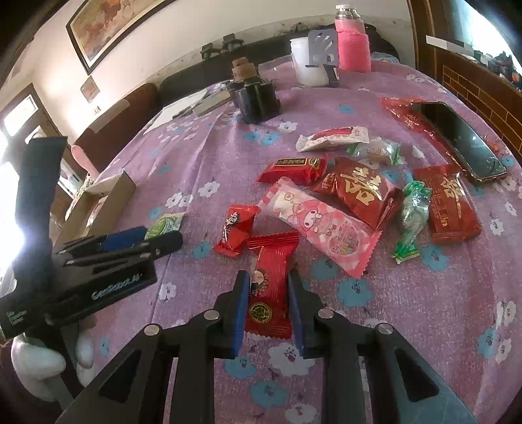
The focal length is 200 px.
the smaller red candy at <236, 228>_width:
2.2 centimeters.
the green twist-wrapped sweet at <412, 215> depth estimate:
11.2 centimeters.
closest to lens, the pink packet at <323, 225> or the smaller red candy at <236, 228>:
The pink packet.
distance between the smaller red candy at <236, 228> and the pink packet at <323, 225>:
6.3 centimeters.
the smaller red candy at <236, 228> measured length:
4.2 centimeters.
